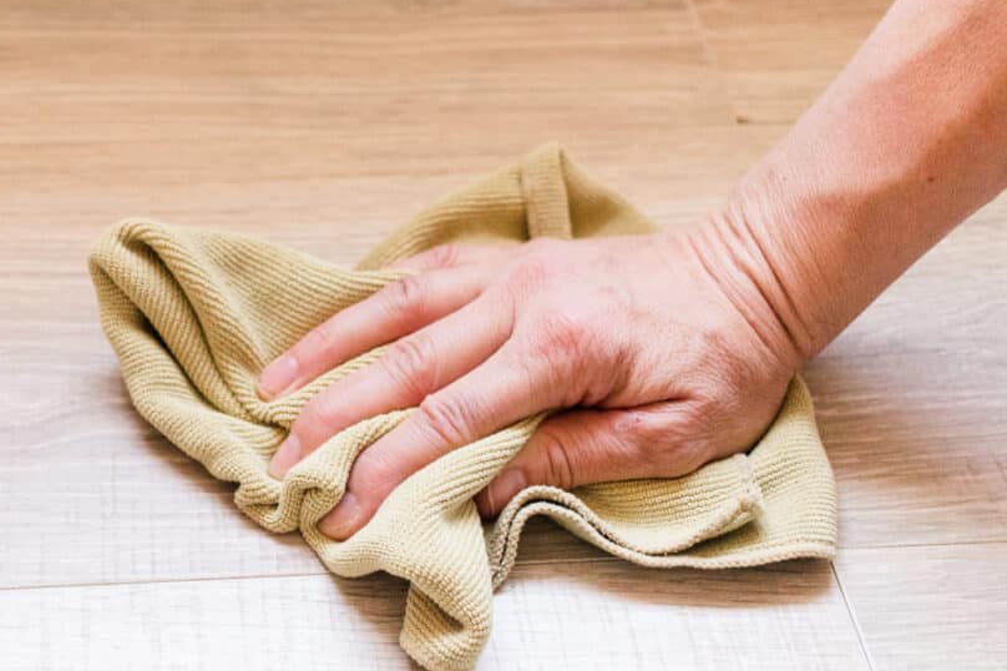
farther object (the spot at [917, 147] | the spot at [234, 15]) = the spot at [234, 15]
measured depth of the folded cloth @ [431, 518] = 64cm
the spot at [249, 379] depth (from camera) = 69cm
distance between the folded cloth @ [431, 518] and the spot at [917, 147] = 19cm
true distance the spot at [436, 457] to the spot at [234, 15] = 27cm
the spot at [436, 457] depth estimate = 66cm
